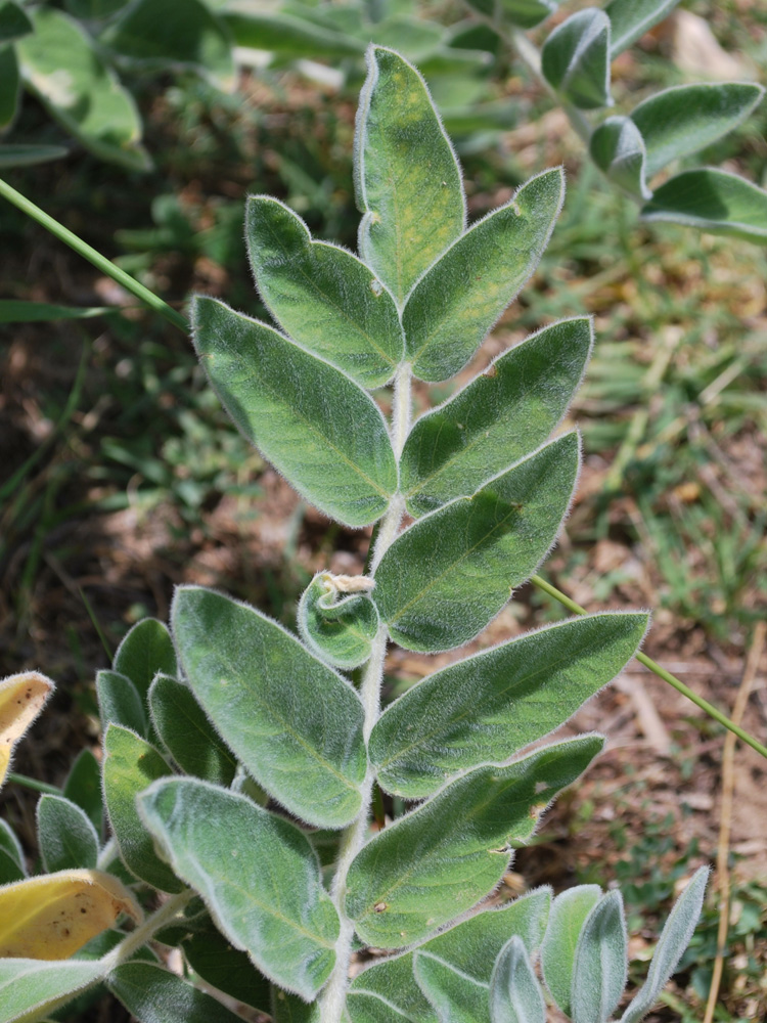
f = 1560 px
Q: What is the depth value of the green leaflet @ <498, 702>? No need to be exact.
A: The depth is 9 in.
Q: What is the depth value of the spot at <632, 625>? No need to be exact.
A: The depth is 8 in.
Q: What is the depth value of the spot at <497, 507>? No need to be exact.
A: The depth is 9 in.
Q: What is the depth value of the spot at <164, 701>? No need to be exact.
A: The depth is 9 in.
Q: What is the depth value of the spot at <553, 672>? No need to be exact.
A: The depth is 9 in.
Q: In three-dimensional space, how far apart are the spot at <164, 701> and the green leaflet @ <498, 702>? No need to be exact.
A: Somewhere around 2 in.
